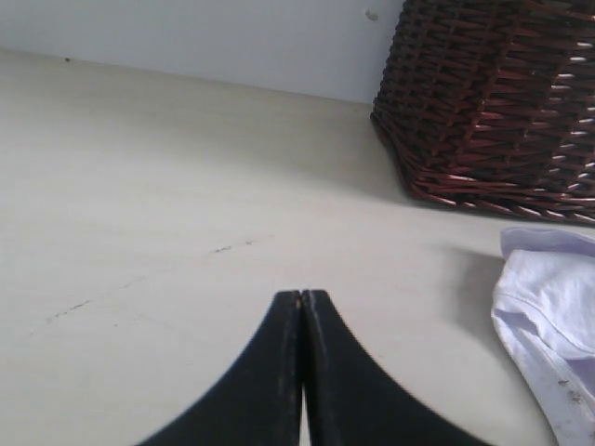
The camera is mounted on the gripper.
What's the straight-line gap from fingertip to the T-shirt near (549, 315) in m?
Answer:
0.317
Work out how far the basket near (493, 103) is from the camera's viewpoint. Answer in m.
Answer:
0.420
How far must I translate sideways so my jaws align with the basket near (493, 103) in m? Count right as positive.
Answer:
0.178
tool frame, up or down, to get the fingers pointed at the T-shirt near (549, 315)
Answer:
down
